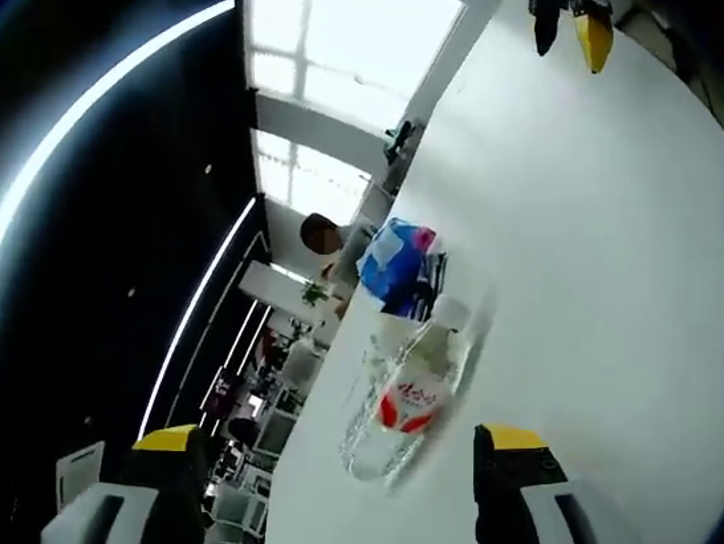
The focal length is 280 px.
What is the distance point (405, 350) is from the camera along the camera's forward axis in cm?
22.5

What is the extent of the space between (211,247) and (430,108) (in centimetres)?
408.3

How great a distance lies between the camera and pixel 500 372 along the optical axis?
17.4 centimetres

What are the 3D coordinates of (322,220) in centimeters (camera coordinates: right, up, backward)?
(-28.4, 37.7, -202.9)

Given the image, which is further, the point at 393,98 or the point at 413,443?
the point at 393,98

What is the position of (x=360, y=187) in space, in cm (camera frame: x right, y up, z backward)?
(-2.2, 131.9, -426.5)

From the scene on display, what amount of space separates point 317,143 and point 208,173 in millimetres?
1648

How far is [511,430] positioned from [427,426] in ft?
0.504

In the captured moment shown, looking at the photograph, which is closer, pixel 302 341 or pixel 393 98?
pixel 393 98

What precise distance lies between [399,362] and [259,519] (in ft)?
11.171

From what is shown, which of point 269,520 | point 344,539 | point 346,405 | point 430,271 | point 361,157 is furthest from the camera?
point 361,157

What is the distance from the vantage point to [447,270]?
0.365 m

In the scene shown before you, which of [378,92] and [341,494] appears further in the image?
[378,92]

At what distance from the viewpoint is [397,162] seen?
9.044ft

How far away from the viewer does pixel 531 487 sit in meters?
0.051

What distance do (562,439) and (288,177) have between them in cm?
517.2

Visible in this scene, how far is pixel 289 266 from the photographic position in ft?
19.346

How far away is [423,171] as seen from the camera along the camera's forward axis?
0.979 metres

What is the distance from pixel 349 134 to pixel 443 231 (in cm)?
328.9

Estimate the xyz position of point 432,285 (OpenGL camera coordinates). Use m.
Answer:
(0.096, -0.018, -0.372)

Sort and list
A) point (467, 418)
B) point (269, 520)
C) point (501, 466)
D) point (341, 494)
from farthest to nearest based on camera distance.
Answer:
point (269, 520), point (341, 494), point (467, 418), point (501, 466)

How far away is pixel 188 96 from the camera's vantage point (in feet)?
7.471

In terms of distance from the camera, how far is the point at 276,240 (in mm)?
5934
